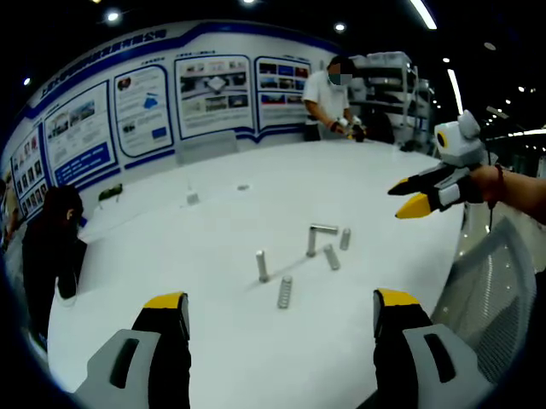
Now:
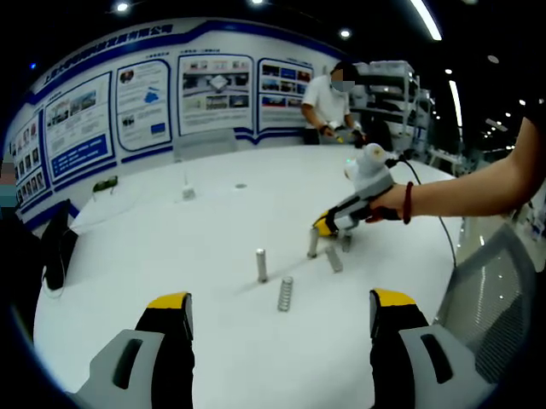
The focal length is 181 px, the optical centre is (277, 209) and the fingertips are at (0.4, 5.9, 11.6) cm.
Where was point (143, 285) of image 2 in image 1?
[150, 288]
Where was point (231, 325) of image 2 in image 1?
[234, 322]
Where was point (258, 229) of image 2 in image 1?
[259, 230]
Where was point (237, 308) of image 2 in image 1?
[240, 307]
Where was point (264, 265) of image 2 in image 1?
[264, 265]
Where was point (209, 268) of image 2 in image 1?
[213, 270]
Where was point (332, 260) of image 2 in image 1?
[330, 258]
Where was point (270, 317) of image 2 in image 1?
[271, 315]
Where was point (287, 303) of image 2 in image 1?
[287, 301]
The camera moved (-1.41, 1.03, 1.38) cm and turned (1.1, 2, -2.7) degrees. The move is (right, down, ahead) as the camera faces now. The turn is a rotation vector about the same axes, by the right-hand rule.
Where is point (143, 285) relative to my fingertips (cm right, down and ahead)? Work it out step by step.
Same point in image 1: (150, 288)
Lens distortion: too large to triangulate
Estimated depth ≈ 21.7 cm
Right of the camera ≈ -21.9 cm
Down from the camera ≈ 12.5 cm
From the fingertips = (right, down, depth) − fingertips = (-21.9, 12.5, 21.7) − (0.4, 5.9, 11.6) = (-22.3, 6.6, 10.1) cm
Between the fingers? no
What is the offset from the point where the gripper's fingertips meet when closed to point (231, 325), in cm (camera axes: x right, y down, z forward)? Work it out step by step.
Same point in image 1: (234, 322)
Lens distortion: large, but it mostly cancels out here
With the camera's turn undone = (234, 322) rotated by (-1.1, -2, 2.7) degrees = (221, 326)
Shift in x = 221 − 231 = -10 px
Pixels from centre = 221 − 277 = -56 px
Depth = (focal length × move right − pixels from centre × move ahead) / shift = (181 × (-1.41) − (-56) × 1.38) / (-10) = (-255.21 − (-77.28)) / (-10) = -177.93 / (-10) = 17.8 cm
Right of the camera ≈ -5.4 cm
Down from the camera ≈ 13.8 cm
From the fingertips = (right, down, depth) − fingertips = (-5.4, 13.8, 17.8) − (0.4, 5.9, 11.6) = (-5.8, 7.9, 6.2) cm
Between the fingers? no
